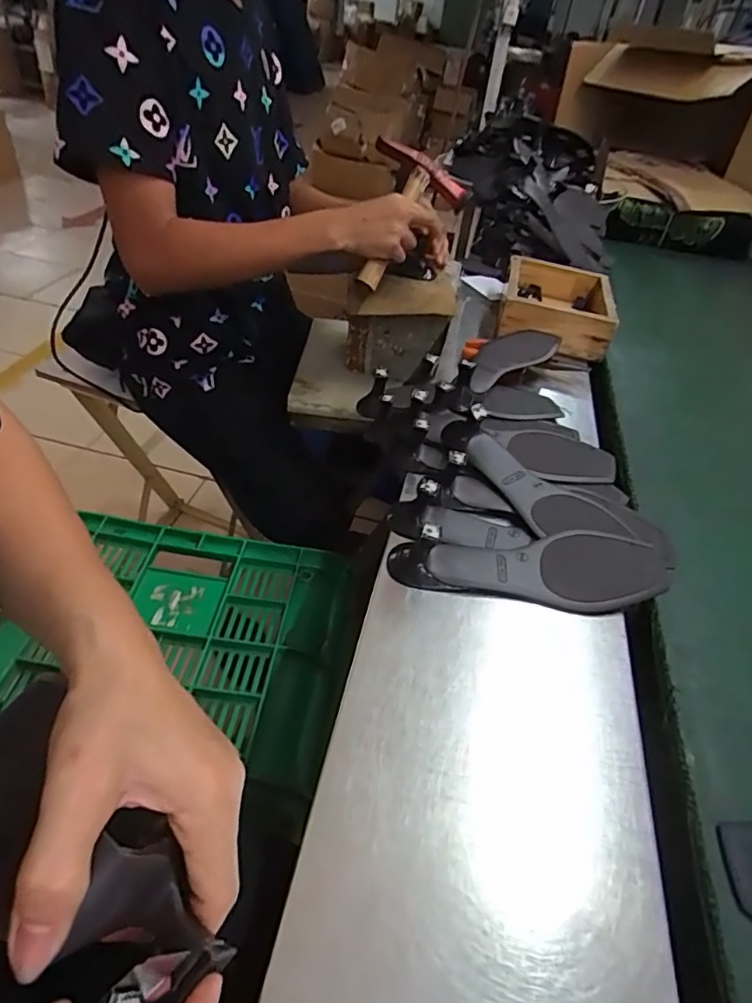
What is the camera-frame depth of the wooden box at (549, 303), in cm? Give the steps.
Edges: (502, 297), (618, 323)
Physical size across the line of sight: about 17.5 cm
Size in pixels = sqrt((618 - 502)^2 + (323 - 297)^2) = 119 px
Focal length: about 560 px
Distance = focal length * physical size / size in pixels = 560 * 17.5 / 119 = 82.4 cm
